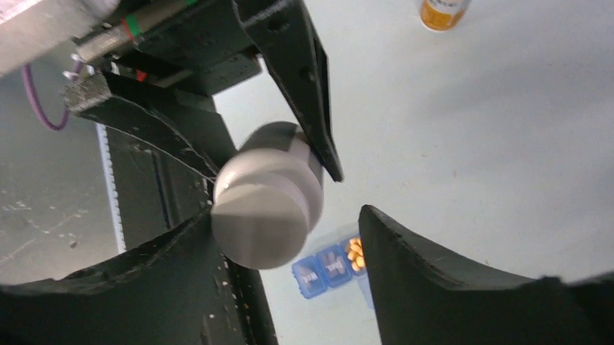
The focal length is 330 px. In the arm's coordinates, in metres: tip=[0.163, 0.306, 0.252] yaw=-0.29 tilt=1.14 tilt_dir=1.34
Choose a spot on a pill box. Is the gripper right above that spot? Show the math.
Pill box: pixel (307, 269)
Where the gripper would land: (288, 211)
Gap right in the picture ≈ -0.012 m (as if seen from straight overhead; perspective puts the point's pixel right of the landing spot)
Gap up in the picture ≈ -0.032 m
Picture right, in the arm's axes = (cos(yaw), sin(yaw)) = (cos(-0.29), sin(-0.29)) = (0.958, -0.286)
Picture up, in the arm's axes = (-sin(yaw), cos(yaw)) = (0.286, 0.958)
Move = gap right * picture right + gap up * picture up = -0.012 * (0.958, -0.286) + (-0.032) * (0.286, 0.958) = (-0.021, -0.027) m
New position = tip + move = (0.163, 0.306) + (-0.021, -0.027) = (0.142, 0.279) m
Distance to move = sqrt((-0.021)^2 + (-0.027)^2) = 0.034 m
Lined up (within 0.02 m)? 0.034 >= 0.02, so no
